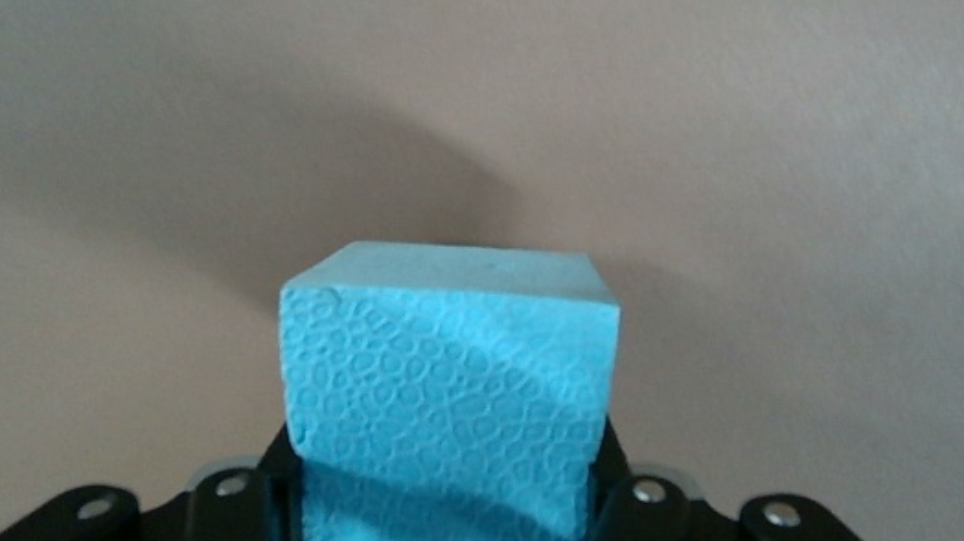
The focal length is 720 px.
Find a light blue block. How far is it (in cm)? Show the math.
Pixel: (446, 370)
Edge pixels: (289, 426), (602, 426)
Size in the image = 602 - 289 = 313 px
Physical size ~ 5.6 cm
Depth = focal length * physical size / size in the image = 720 * 5.6 / 313 = 12.9 cm
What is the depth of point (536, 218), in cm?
21.7
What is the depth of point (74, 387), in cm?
24.5
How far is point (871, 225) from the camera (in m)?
0.21
